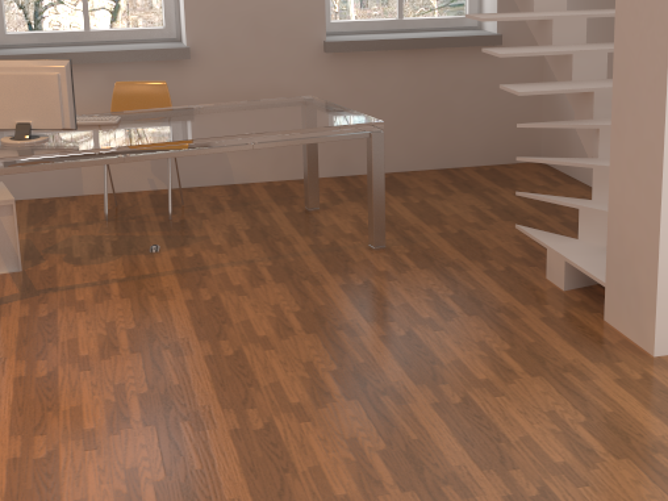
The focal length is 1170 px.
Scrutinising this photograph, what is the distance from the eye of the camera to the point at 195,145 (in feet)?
20.3

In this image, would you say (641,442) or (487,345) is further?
(487,345)

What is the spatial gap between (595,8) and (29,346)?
447cm

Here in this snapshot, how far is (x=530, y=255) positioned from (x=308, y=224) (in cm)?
151

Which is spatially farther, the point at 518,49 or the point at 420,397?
the point at 518,49

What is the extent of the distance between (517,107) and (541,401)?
4.55 meters

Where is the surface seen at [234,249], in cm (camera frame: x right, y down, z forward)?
(-58, -1, 685)

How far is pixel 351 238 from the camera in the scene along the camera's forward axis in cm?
700

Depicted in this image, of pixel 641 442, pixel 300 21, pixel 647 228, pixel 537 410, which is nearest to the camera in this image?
pixel 641 442

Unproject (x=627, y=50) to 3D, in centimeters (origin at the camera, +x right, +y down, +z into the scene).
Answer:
(129, -87, 501)

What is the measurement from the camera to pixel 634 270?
5.15 m

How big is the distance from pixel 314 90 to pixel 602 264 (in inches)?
130

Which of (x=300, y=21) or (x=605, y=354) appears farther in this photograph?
(x=300, y=21)

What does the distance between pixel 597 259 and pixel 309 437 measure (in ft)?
6.94

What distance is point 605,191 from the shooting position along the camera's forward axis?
6.18 m

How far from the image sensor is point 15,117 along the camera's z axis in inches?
246

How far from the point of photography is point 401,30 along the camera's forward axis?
881 centimetres

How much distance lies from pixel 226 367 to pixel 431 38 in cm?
409

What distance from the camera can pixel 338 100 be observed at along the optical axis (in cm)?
848

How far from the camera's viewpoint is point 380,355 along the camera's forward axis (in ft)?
16.9

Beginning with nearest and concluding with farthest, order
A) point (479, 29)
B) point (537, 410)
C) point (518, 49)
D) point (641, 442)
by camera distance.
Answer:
point (641, 442)
point (537, 410)
point (518, 49)
point (479, 29)

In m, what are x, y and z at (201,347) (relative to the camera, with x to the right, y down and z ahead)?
(-0.59, 0.44, 5.33)

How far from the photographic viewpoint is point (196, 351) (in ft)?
17.3
